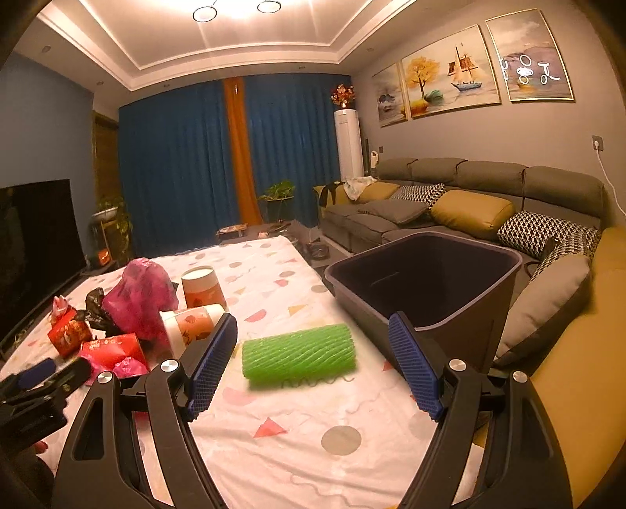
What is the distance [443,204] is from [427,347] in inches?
73.77

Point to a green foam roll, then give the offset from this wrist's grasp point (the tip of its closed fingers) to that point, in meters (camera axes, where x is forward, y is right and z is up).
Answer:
(299, 354), offset (0.101, -0.013, -0.063)

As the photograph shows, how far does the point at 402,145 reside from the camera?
2.60 meters

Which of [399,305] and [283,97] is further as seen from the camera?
[283,97]

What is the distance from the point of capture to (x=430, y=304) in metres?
0.43

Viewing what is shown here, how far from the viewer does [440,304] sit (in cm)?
41.1

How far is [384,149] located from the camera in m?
2.98

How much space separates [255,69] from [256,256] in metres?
3.35

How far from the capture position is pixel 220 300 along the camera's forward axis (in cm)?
34.0

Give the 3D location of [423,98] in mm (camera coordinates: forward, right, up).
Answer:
(1969, 1193, 1677)

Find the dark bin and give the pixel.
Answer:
[497, 282]

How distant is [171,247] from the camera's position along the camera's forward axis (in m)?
3.11

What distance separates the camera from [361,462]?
5.22 inches

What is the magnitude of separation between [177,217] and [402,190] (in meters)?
2.92

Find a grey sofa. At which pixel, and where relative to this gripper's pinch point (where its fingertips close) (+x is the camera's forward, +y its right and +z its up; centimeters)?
[450,184], offset (166.8, 120.9, 66.1)

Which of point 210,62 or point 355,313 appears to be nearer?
point 355,313

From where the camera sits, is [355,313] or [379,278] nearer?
[355,313]

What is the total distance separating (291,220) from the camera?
1540 mm

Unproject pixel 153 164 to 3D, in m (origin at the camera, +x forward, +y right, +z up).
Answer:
(2.724, -2.236, 1.300)

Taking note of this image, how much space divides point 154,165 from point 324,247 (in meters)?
3.00
